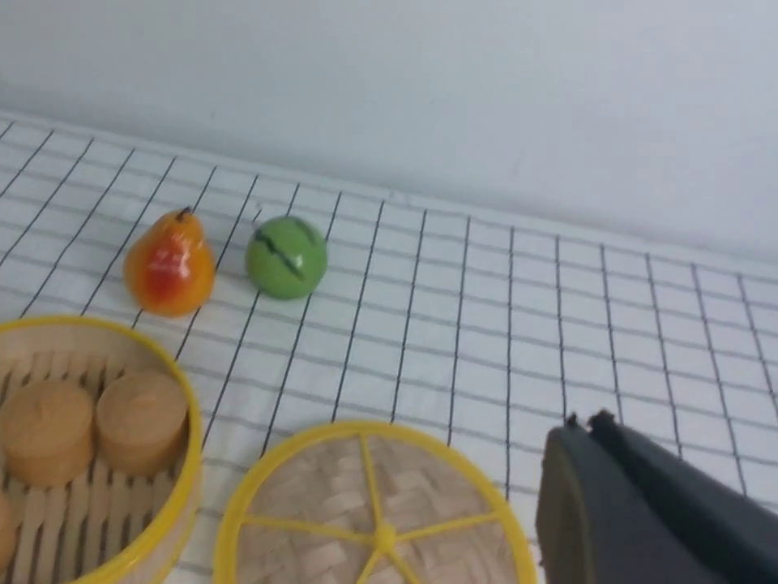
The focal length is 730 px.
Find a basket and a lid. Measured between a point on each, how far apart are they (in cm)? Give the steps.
Basket: at (36, 324), depth ≈ 58.0 cm
Lid: at (327, 512), depth ≈ 52.0 cm
Gap across the image ≈ 26.3 cm
Depth gap = 58.0 − 52.0 = 6.0 cm
Distance = √(gap across the image² + depth gap²) = √(26.3² + 6.0²) = 27.0 cm
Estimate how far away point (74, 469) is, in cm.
52.2
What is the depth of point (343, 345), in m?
0.677
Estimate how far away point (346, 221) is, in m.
0.808
